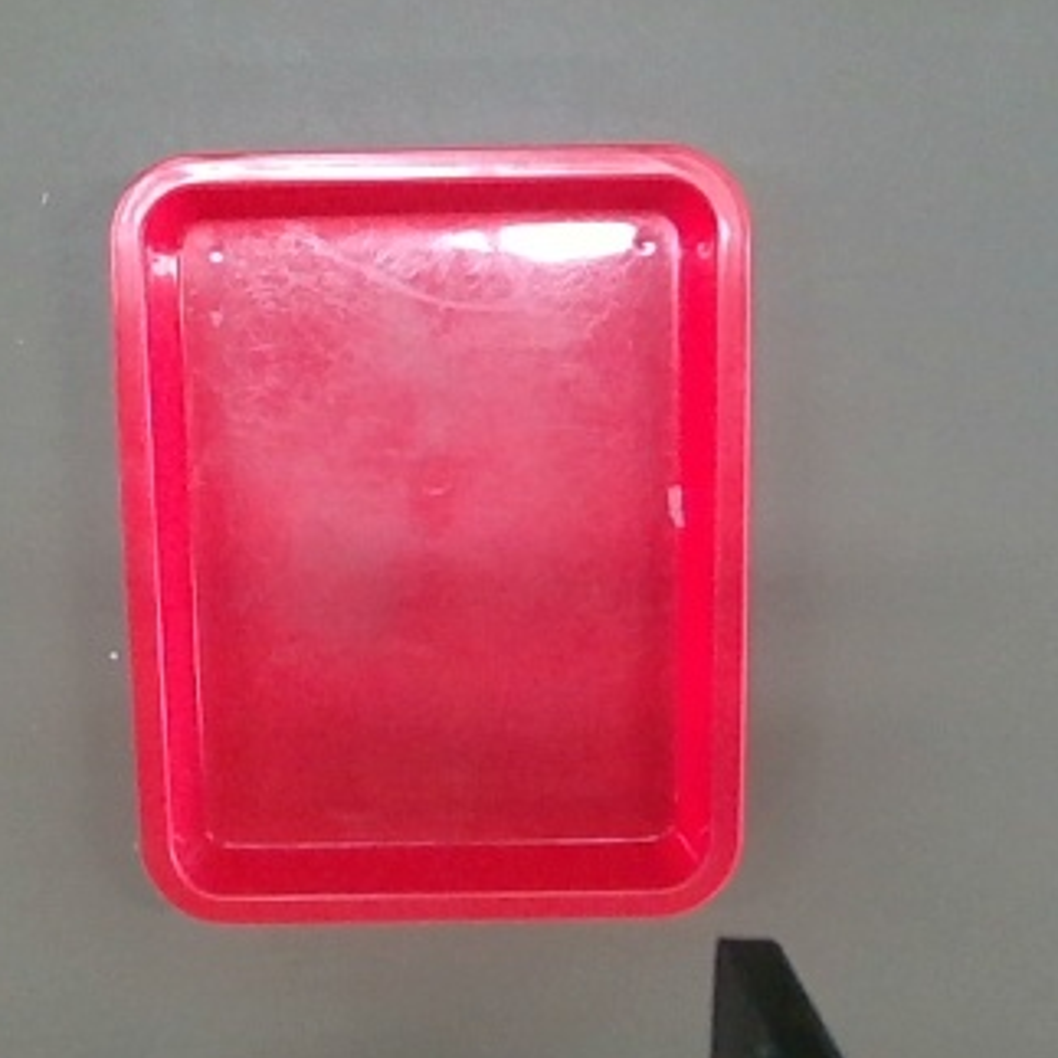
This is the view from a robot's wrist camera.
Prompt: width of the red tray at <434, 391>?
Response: Around 264 millimetres across.

